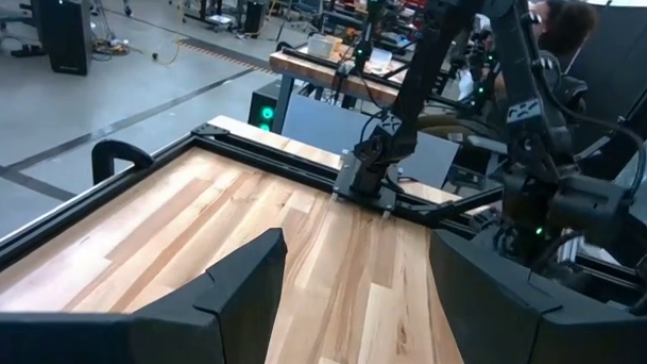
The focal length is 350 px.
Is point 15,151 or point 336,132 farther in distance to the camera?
point 15,151

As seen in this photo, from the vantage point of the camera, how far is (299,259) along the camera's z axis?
0.514 metres

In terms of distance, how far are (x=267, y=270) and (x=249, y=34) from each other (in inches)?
234.10

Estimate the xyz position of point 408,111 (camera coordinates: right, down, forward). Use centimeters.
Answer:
(14.5, -12.0, 58.4)

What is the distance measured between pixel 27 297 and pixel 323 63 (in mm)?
1565

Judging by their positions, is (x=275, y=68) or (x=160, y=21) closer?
(x=275, y=68)

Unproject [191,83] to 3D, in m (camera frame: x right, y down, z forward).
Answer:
(-1.294, -0.966, 3.410)

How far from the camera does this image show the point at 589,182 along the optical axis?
1.302ft

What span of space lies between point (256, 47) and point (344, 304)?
17.073 feet

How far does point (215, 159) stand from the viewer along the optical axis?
0.696m

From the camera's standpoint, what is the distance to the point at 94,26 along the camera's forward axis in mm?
3709

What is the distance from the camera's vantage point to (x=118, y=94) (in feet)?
9.220

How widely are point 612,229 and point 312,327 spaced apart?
1.184 feet

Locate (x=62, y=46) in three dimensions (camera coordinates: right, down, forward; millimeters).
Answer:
(-2120, -1099, 2820)

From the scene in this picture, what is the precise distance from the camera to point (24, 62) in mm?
2878

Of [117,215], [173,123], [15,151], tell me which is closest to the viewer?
[117,215]

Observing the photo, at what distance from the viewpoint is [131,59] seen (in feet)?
11.703

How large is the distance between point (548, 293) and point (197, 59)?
4.572 m

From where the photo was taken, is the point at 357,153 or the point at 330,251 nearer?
the point at 330,251

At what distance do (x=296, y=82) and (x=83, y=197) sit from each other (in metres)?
1.391

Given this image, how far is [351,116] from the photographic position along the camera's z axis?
5.227ft

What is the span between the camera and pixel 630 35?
2794 millimetres

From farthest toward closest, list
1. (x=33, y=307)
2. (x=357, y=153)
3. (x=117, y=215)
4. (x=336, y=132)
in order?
(x=336, y=132)
(x=357, y=153)
(x=117, y=215)
(x=33, y=307)
